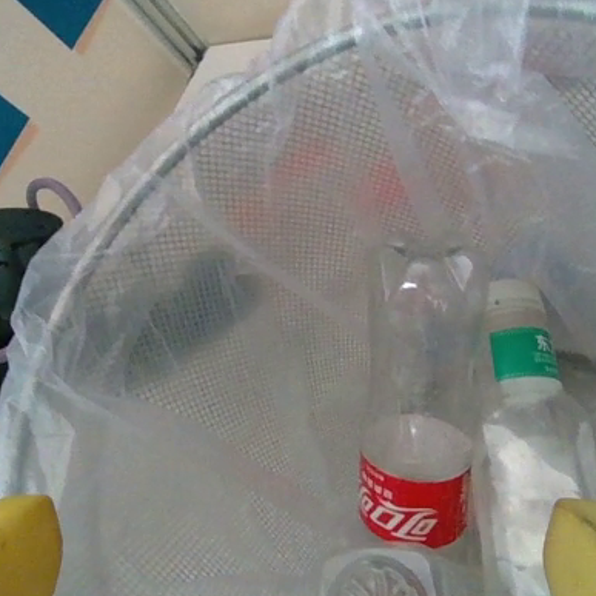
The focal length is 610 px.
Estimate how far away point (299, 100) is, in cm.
23.9
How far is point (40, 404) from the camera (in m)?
0.23
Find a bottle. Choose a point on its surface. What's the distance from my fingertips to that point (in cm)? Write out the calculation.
Where the fingertips would meet: at (302, 527), depth ≈ 9.4 cm
Bottle: at (428, 288), depth ≈ 27.8 cm
Ahead = object depth − fingertip depth = 27.8 − 9.4 = 18.4 cm
Right of the fingertips ≈ 6.1 cm
Down from the fingertips ≈ -4.4 cm
Total distance = √(ahead² + right² + down²) = √(18.4² + 6.1² + (-4.4)²) = 19.9 cm
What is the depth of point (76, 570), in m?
0.21
